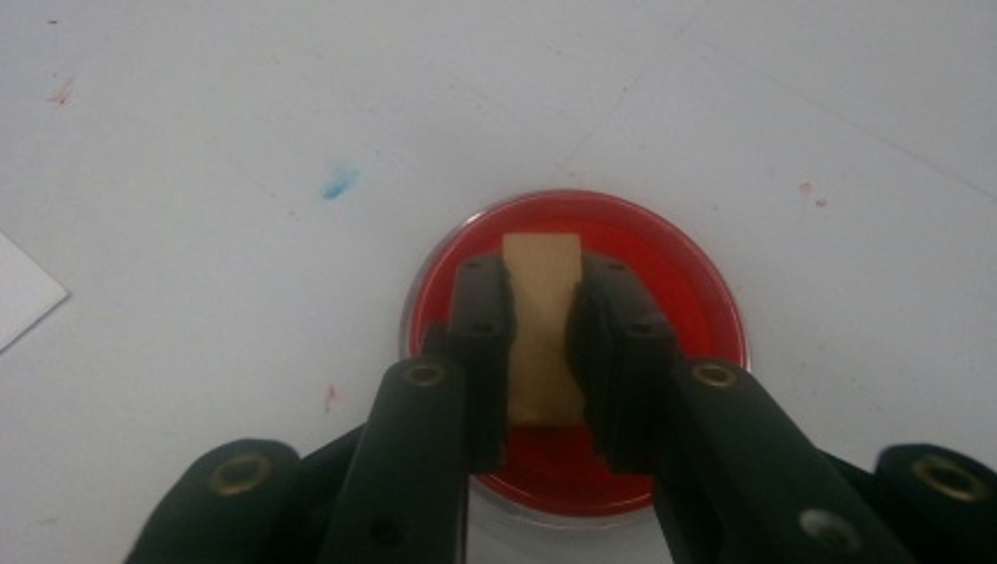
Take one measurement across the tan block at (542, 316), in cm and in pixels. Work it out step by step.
True size ≈ 3.7 cm
Edges: (541, 233), (544, 426)
Size in the image = √((544 - 541)² + (426 - 233)²) = 193 px
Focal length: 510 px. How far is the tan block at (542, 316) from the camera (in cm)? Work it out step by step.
Distance from the camera = focal length × true size / size in the image = 510 × 3.7 / 193 = 9.8 cm
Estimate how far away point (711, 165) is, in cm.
15.2
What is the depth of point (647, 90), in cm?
16.3
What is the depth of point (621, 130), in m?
0.157
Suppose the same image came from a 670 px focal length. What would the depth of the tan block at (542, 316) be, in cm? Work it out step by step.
Distance from the camera = focal length × true size / size in the image = 670 × 3.7 / 193 = 12.8 cm
